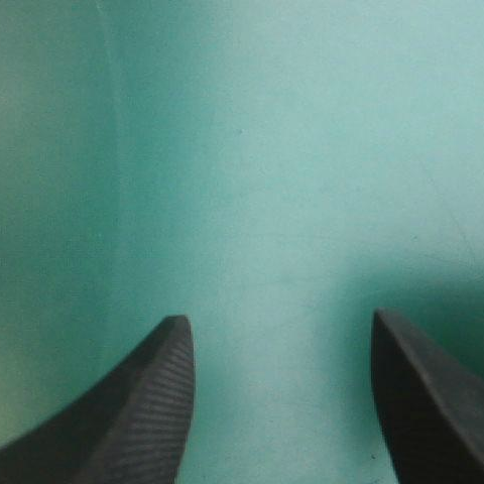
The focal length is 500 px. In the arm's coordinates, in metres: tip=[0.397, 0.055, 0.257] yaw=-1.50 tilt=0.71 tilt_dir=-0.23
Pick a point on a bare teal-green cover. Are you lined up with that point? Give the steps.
Bare teal-green cover: pixel (291, 151)
Where the gripper would land if lowered straight down: (203, 366)
Error right in the picture ≈ 0.059 m
Error up in the picture ≈ 0.143 m
Picture right, in the arm's axes = (cos(yaw), sin(yaw)) = (cos(-1.50), sin(-1.50)) = (0.071, -0.997)
Picture up, in the arm's axes = (-sin(yaw), cos(yaw)) = (0.997, 0.071)
Move = error right × picture right + error up × picture up = 0.059 × (0.071, -0.997) + 0.143 × (0.997, 0.071) = (0.147, -0.049) m
New position = tip + move = (0.397, 0.055) + (0.147, -0.049) = (0.544, 0.006) m
Length of the move = √(0.147² + (-0.049)²) = 0.155 m
Lined up (within 0.02 m)? 0.155 ≥ 0.02, so no
